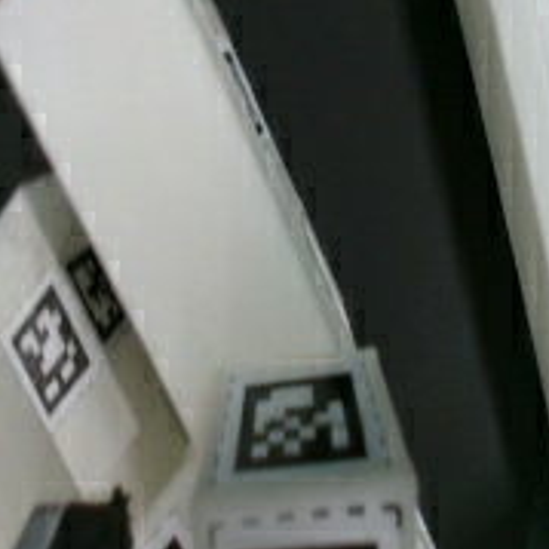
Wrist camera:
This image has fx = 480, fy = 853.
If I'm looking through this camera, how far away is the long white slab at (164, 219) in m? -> roughly 0.09 metres
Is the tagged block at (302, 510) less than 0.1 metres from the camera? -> yep
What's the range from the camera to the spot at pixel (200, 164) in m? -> roughly 0.09 metres
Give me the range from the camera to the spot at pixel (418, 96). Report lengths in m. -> roughly 0.19 metres
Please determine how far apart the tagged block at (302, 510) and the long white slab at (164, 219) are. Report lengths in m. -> roughly 0.05 metres
